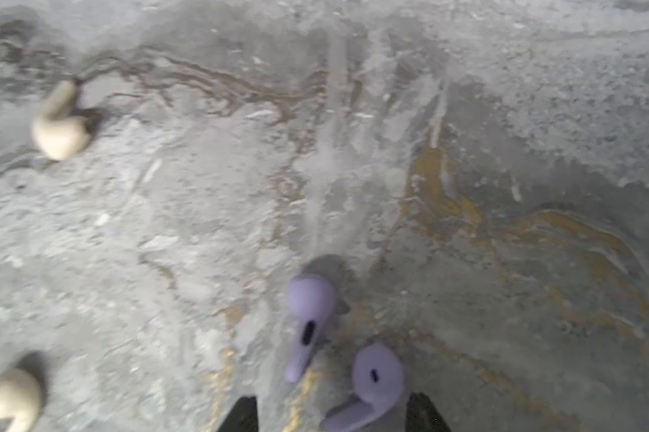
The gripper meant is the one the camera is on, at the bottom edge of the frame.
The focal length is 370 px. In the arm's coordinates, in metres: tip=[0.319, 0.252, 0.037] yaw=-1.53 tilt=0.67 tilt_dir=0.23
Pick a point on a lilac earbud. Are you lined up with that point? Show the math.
Lilac earbud: pixel (375, 368)
Spot straight below the gripper: (349, 390)
Offset right in the image ≈ 0.009 m
Offset up in the image ≈ 0.008 m
Image right, in the arm's axes = (cos(yaw), sin(yaw)) = (cos(-1.53), sin(-1.53)) = (0.041, -0.999)
Image up, in the arm's axes = (-sin(yaw), cos(yaw)) = (0.999, 0.041)
Move = offset right × image right + offset up × image up = 0.009 × (0.041, -0.999) + 0.008 × (0.999, 0.041) = (0.008, -0.009) m
New position = tip + move = (0.319, 0.252) + (0.008, -0.009) = (0.327, 0.243) m
Distance to move = √(0.008² + (-0.009)²) = 0.012 m
Lined up (within 0.02 m)? 0.012 < 0.02, so yes
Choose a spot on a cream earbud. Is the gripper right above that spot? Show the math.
Cream earbud: pixel (13, 403)
Spot straight below the gripper: (349, 390)
Offset right in the image ≈ -0.119 m
Offset up in the image ≈ -0.008 m
Image right, in the arm's axes = (cos(yaw), sin(yaw)) = (cos(-1.53), sin(-1.53)) = (0.041, -0.999)
Image up, in the arm's axes = (-sin(yaw), cos(yaw)) = (0.999, 0.041)
Move = offset right × image right + offset up × image up = -0.119 × (0.041, -0.999) + (-0.008) × (0.999, 0.041) = (-0.013, 0.119) m
New position = tip + move = (0.319, 0.252) + (-0.013, 0.119) = (0.306, 0.371) m
Distance to move = √((-0.013)² + 0.119²) = 0.120 m
Lined up (within 0.02 m)? 0.120 ≥ 0.02, so no
